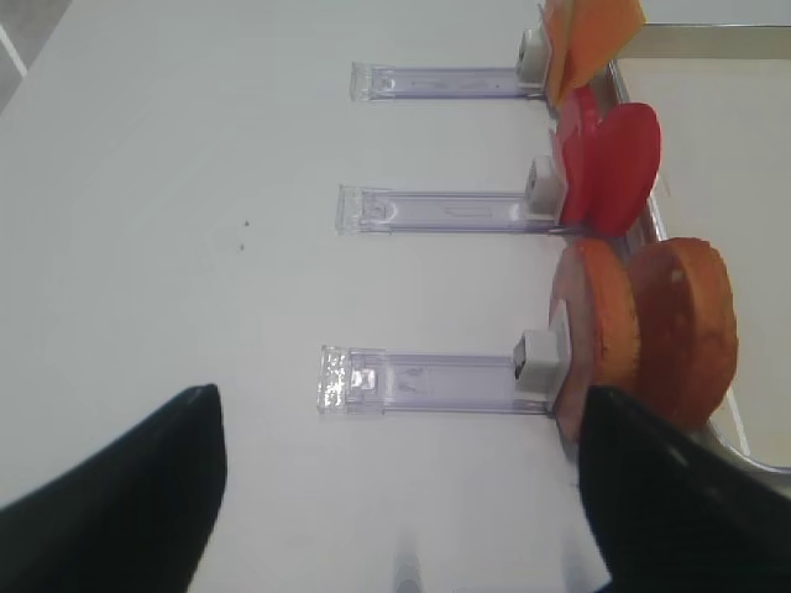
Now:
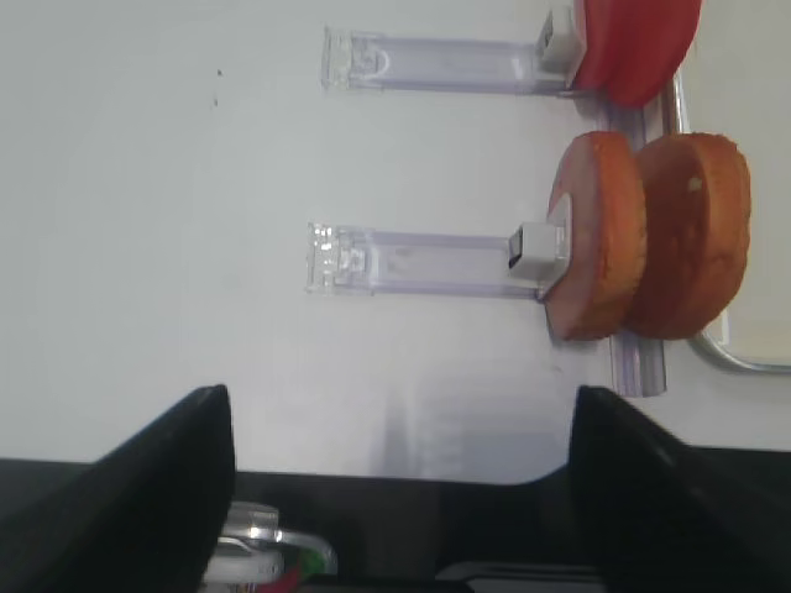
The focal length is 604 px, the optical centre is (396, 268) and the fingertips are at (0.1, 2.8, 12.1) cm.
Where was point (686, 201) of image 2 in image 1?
[671, 293]
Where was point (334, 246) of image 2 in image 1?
[346, 366]
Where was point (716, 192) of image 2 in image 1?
[696, 278]
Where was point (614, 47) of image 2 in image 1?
[591, 181]
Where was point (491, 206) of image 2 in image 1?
[495, 328]
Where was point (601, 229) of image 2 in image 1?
[593, 314]
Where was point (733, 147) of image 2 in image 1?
[706, 244]
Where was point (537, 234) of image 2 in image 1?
[538, 339]
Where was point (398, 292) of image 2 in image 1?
[409, 410]
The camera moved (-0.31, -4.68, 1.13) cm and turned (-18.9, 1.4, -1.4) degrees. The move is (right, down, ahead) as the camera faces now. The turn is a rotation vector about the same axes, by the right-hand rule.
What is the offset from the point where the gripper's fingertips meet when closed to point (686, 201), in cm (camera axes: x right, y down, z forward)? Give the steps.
In image 1: (671, 293)
Lens distortion: small
Without the rotation = (671, 293) rotated by (18.9, -1.4, 1.4) degrees = (666, 97)
Parallax in y = 97 - 201 = -104 px
Pixels from centre = 97 - 268 = -171 px
Depth = (focal length * move down - pixels from centre * move ahead) / parallax = (604 * (-4.68) - (-171) * 1.13) / (-104) = (-2826.72 - (-193.23)) / (-104) = -2633.49 / (-104) = 25.3 cm
Right of the camera = (x - centre x) * depth / focal length = (686 - 396) * 25.3 / 604 = 12.1 cm
Down from the camera = (y - centre y) * depth / focal length = (201 - 268) * 25.3 / 604 = -2.8 cm
From the fingertips = (right, down, depth) - fingertips = (12.1, -2.8, 25.3) - (0.1, 2.8, 12.1) = (12.0, -5.6, 13.2) cm
If I closed now, would that point be between the fingertips? no
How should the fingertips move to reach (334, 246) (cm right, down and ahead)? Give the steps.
In image 1: (346, 366)
Lens distortion: small
Without the rotation = (346, 366) rotated by (18.9, -1.4, 1.4) degrees = (331, 163)
Parallax in y = 163 - 246 = -83 px
Pixels from centre = 163 - 268 = -105 px
Depth = (focal length * move down - pixels from centre * move ahead) / parallax = (604 * (-4.68) - (-105) * 1.13) / (-83) = (-2826.72 - (-118.65)) / (-83) = -2708.07 / (-83) = 32.6 cm
Right of the camera = (x - centre x) * depth / focal length = (334 - 396) * 32.6 / 604 = -3.3 cm
Down from the camera = (y - centre y) * depth / focal length = (246 - 268) * 32.6 / 604 = -1.2 cm
From the fingertips = (right, down, depth) - fingertips = (-3.3, -1.2, 32.6) - (0.1, 2.8, 12.1) = (-3.4, -4.0, 20.5) cm
If I closed now, would that point be between the fingertips? no
